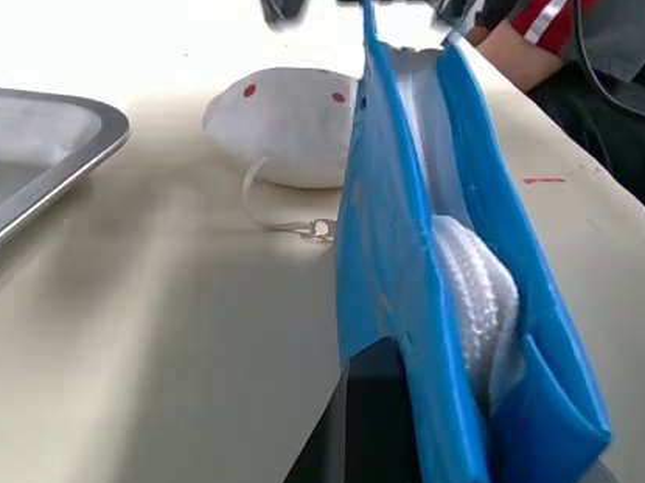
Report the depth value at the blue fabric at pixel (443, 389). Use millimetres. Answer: ~62mm.
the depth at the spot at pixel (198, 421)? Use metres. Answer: ~0.15m.
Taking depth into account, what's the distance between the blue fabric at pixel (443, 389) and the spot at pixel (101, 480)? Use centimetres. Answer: ~10cm.
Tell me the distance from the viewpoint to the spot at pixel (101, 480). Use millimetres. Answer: ~134mm.
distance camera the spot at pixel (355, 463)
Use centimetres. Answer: ~6cm.
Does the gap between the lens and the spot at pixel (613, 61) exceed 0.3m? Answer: Yes.
